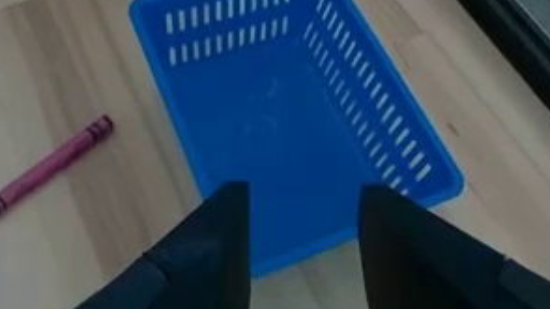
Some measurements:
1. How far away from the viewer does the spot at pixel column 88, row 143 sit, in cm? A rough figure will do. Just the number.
32
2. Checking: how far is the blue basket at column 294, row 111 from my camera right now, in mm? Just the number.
350
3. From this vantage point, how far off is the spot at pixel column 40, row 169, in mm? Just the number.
309
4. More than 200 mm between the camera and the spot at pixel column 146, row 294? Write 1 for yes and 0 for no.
0
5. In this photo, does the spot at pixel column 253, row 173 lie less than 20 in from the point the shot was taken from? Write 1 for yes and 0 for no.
1
